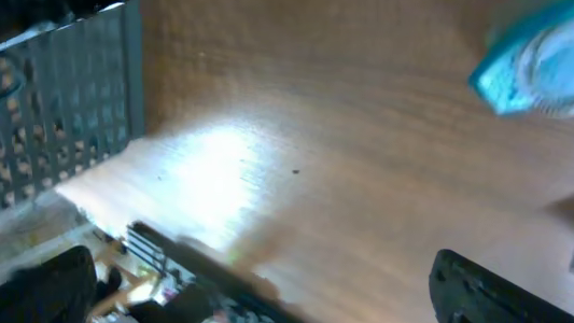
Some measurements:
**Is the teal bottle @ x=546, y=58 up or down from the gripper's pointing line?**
up

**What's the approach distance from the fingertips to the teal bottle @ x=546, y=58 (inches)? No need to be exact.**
~2 in

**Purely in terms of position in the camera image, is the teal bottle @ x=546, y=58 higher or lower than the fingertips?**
higher

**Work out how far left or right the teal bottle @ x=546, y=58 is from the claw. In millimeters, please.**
right 104 mm

